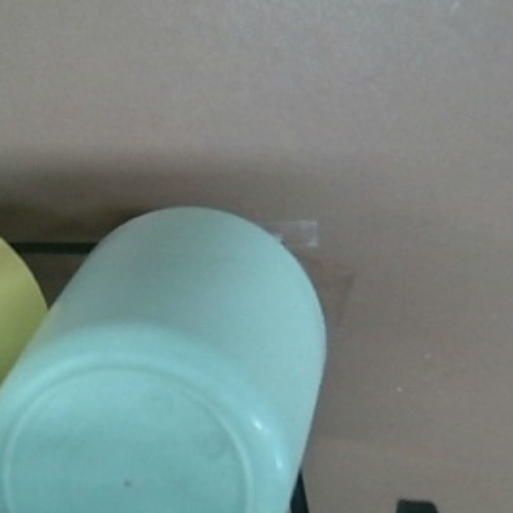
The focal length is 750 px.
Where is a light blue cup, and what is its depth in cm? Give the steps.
Pixel: (146, 426)
Edges: (38, 333), (290, 495)
Span in the image = √((290 - 38)² + (495 - 333)²) = 300 px
Real span ≈ 5.8 cm
Depth = focal length · real span / span in the image = 750 · 5.8 / 300 = 14.5 cm
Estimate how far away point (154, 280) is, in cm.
16.0
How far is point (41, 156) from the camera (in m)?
0.284
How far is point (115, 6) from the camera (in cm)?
27.3
